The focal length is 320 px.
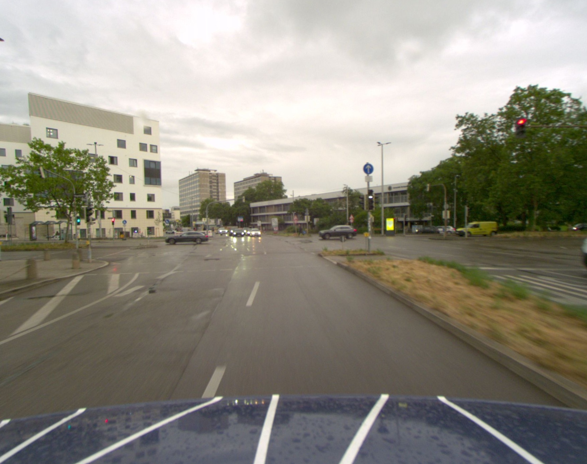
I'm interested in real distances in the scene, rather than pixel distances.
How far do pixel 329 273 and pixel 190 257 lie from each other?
1132cm

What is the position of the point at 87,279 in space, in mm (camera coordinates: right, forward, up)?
(-7911, 11881, -1813)

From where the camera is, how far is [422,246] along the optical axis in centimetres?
2787

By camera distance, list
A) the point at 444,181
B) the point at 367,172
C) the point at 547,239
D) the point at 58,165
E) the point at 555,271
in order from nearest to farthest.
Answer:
the point at 555,271 → the point at 367,172 → the point at 58,165 → the point at 547,239 → the point at 444,181

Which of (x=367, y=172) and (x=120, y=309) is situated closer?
(x=120, y=309)

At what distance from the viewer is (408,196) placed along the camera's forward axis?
75.4 meters

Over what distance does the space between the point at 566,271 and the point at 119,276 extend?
17.0 meters

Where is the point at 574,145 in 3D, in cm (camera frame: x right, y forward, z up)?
(2579, 3144, 799)

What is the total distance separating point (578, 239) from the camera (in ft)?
110

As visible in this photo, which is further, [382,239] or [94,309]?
[382,239]

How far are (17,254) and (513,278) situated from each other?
31.9 metres

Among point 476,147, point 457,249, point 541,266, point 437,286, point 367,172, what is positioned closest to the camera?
point 437,286

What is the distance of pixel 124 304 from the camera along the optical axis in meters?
7.64

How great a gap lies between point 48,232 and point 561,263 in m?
65.5

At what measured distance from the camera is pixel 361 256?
682 inches

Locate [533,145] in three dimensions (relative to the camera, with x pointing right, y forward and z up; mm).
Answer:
(20801, 29531, 7517)

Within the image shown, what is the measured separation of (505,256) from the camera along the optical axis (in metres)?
18.6

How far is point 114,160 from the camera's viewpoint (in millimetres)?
69033

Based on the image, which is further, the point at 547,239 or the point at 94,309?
the point at 547,239

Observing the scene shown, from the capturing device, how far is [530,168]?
31359mm

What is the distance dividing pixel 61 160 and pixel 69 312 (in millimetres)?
26441

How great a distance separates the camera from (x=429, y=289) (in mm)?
7967

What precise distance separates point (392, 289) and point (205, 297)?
469 cm
